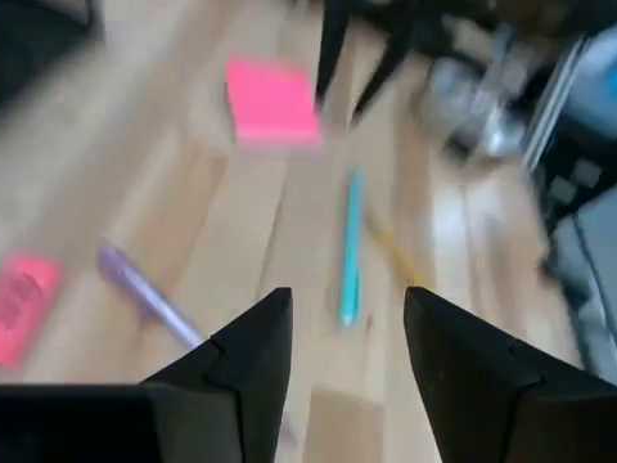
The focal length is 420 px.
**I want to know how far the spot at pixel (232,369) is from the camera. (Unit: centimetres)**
approximately 6.4 centimetres

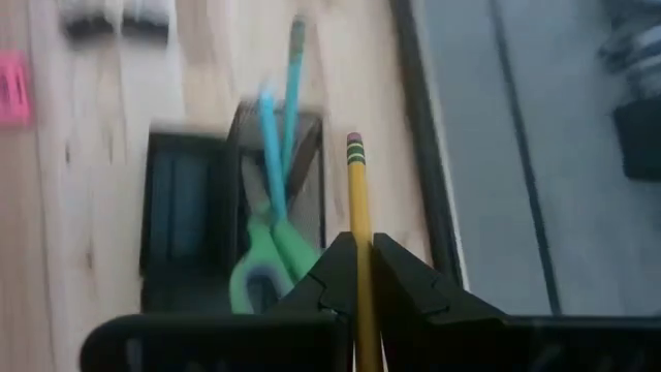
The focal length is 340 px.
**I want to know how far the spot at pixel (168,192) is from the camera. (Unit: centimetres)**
approximately 25.6 centimetres

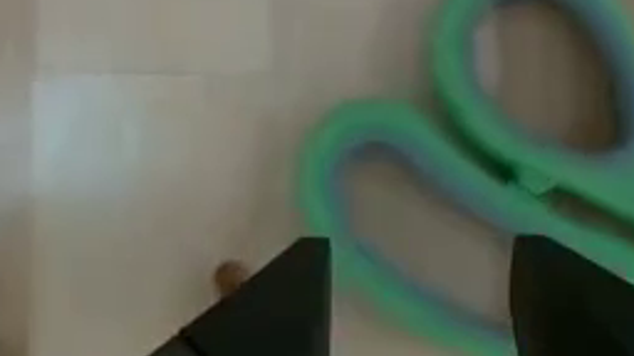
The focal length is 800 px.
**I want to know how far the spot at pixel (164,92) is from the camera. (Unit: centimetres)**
approximately 15.4 centimetres

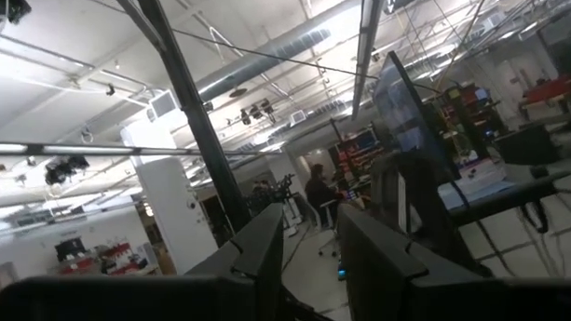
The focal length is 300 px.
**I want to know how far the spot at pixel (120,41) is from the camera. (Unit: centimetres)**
approximately 283.1 centimetres

